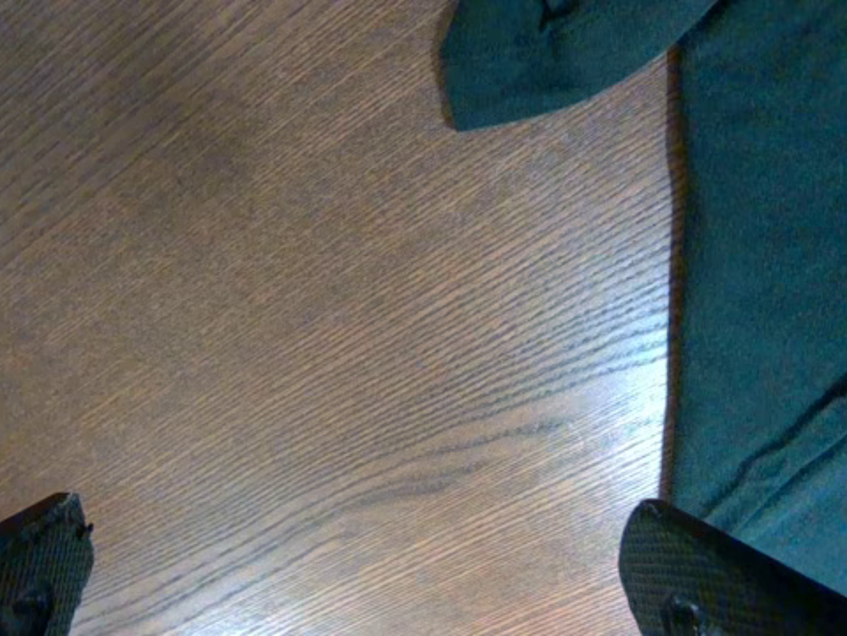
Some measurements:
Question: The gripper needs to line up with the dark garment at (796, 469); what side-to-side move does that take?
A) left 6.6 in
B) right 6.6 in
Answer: B)

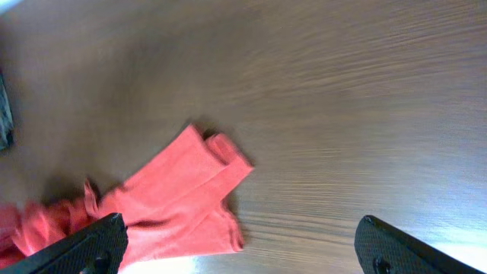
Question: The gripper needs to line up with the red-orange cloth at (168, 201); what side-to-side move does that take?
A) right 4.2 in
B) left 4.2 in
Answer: B)

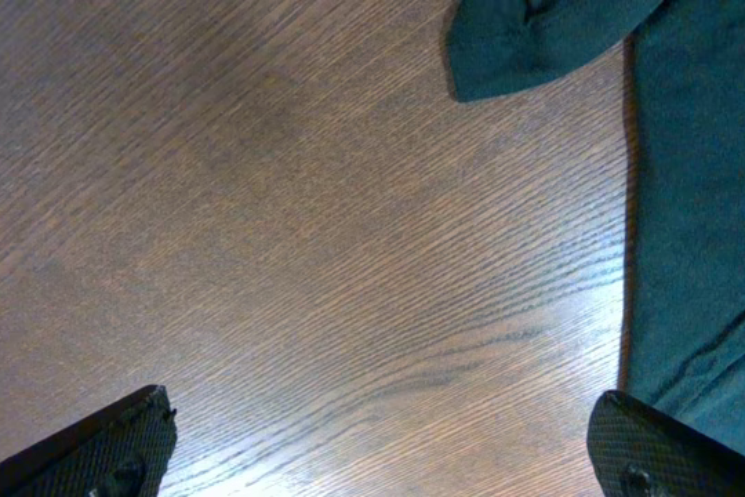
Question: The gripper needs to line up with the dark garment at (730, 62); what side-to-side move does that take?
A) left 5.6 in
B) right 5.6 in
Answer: B)

